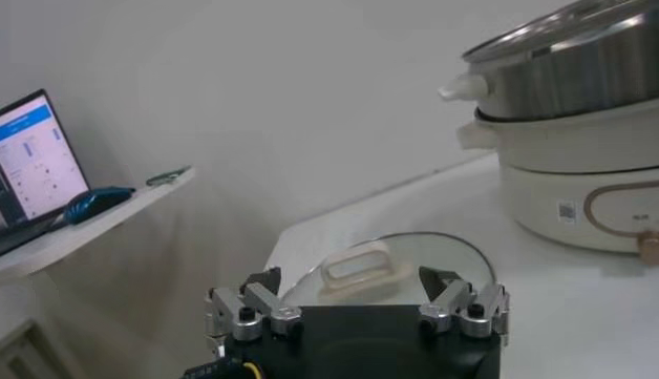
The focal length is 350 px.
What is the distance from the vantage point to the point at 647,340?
0.808ft

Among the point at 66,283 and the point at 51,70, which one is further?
the point at 66,283

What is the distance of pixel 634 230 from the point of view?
29.9 cm

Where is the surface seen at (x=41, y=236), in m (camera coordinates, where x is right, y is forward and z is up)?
(-0.506, 0.601, -0.083)

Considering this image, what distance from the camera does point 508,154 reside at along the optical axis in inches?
15.24

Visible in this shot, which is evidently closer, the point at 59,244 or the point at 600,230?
the point at 600,230

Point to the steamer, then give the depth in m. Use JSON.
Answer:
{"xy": [581, 58], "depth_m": 0.272}

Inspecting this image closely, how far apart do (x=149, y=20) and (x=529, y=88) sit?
73.4 cm

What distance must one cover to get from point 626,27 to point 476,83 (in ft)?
0.43

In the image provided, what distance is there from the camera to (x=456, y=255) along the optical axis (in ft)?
1.41

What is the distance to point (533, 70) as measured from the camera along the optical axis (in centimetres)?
30.5

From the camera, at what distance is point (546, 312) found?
0.988 ft

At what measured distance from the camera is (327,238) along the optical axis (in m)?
0.65

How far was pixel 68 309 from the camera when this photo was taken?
3.279 feet

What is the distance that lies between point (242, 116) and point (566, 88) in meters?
0.61

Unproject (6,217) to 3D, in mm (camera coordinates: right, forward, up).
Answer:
(-736, 782, -65)

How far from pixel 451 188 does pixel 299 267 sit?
1.013 feet

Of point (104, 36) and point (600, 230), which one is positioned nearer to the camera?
point (600, 230)
